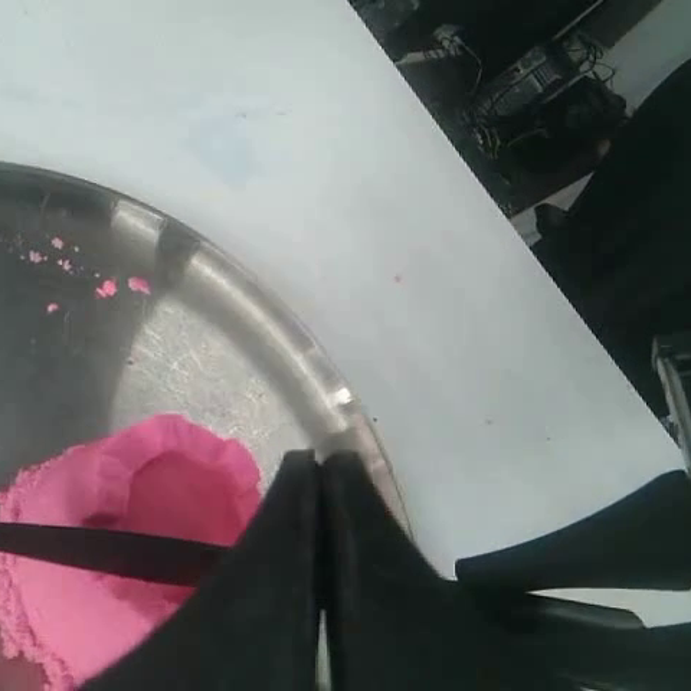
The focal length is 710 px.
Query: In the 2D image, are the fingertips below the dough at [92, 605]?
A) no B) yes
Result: A
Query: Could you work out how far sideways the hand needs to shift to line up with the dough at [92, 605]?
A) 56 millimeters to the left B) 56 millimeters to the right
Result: A
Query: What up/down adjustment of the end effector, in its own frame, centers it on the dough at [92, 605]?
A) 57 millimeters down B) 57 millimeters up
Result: A
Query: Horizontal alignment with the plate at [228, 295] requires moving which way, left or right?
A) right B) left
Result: B
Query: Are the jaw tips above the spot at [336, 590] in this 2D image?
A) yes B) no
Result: A
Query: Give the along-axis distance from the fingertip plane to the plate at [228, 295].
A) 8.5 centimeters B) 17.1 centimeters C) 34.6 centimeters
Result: B
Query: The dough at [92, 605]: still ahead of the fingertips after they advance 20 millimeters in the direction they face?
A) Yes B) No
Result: A
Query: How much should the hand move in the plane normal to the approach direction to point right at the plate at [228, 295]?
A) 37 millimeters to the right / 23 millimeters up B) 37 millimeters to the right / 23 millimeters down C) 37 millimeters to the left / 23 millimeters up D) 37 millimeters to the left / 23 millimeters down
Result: D
